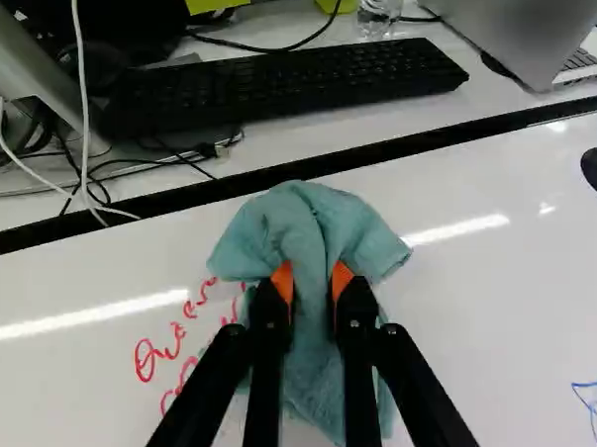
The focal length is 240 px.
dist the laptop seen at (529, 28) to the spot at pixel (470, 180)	218 mm.
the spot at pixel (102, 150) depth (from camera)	279 mm.
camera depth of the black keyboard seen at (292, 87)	285 mm.
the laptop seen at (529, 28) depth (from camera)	270 mm.
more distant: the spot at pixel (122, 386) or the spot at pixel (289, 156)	The spot at pixel (289, 156).
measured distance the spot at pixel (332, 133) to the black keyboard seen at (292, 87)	70 mm.
